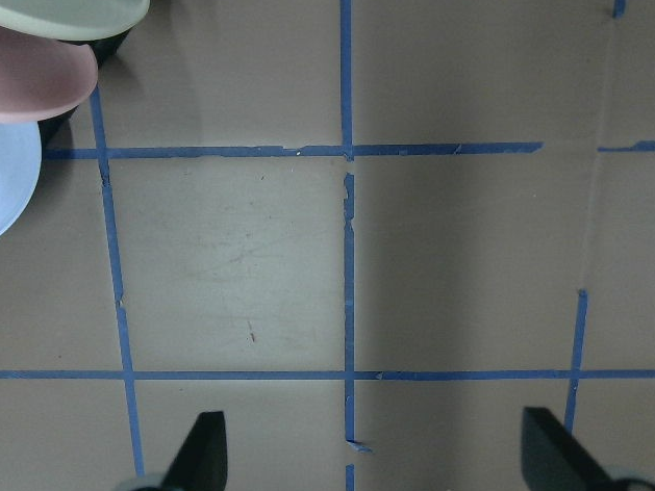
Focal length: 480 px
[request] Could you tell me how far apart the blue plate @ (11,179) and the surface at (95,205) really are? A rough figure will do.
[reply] Best guess: 3 in.
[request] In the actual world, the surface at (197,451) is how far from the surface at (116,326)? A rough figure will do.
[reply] Around 17 in, point to point.
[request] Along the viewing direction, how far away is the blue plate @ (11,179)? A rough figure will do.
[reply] Roughly 18 in from the viewpoint.
